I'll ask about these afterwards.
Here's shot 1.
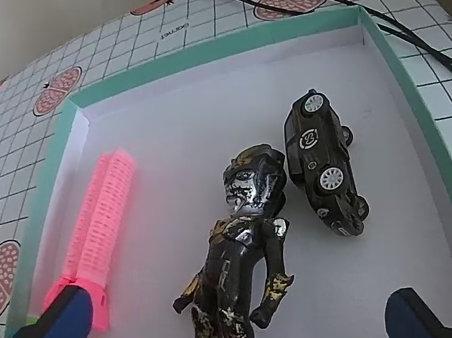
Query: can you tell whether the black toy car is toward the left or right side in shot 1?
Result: right
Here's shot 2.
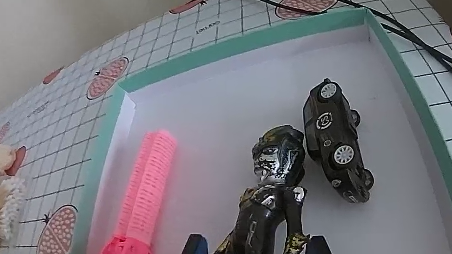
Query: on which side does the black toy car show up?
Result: right
